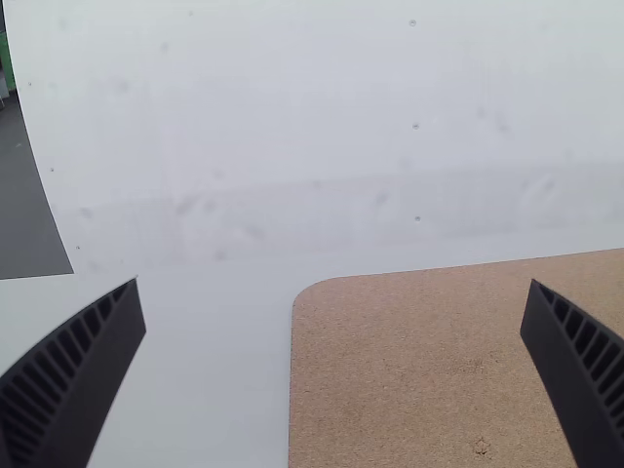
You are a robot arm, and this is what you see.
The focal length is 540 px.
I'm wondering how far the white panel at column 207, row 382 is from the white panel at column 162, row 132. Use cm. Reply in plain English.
Straight line: 44 cm.
